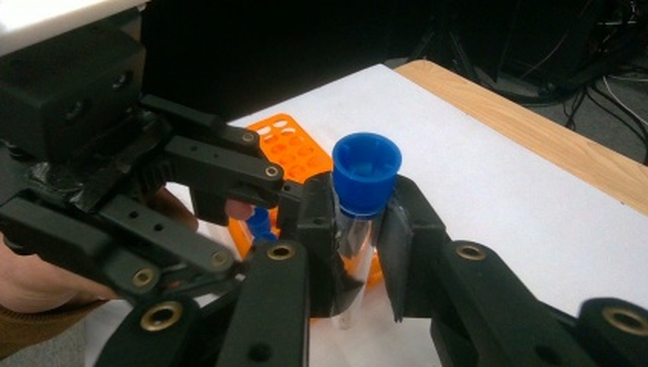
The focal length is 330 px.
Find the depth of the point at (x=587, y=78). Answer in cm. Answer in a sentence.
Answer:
The camera sees the point at (x=587, y=78) at a depth of 142.7 centimeters.
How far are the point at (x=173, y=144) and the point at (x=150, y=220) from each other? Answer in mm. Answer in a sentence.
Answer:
The vector from the point at (x=173, y=144) to the point at (x=150, y=220) has a length of 39 millimeters.
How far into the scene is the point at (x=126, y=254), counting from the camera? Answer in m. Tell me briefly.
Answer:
The point at (x=126, y=254) sits 0.106 meters from the camera.
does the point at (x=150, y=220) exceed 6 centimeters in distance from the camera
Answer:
yes
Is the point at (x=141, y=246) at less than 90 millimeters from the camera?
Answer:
no
